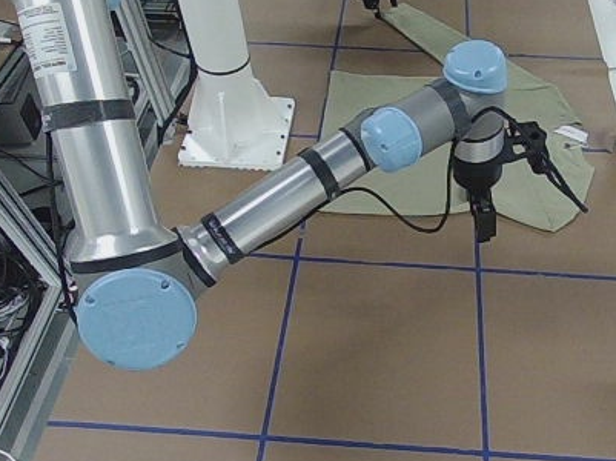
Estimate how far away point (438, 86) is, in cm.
69.3
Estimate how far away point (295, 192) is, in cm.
77.9
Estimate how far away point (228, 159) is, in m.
1.400
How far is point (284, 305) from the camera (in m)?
1.184
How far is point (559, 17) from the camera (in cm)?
181.2
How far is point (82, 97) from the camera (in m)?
0.560
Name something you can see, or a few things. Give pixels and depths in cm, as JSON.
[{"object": "white base plate", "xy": [234, 123], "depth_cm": 138.1}, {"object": "white hang tag", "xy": [566, 131], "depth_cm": 148.4}]
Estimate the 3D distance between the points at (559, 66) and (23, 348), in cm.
194.2
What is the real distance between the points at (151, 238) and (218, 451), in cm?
53.2
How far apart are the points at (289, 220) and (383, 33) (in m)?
1.193
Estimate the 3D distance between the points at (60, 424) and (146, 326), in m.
0.585
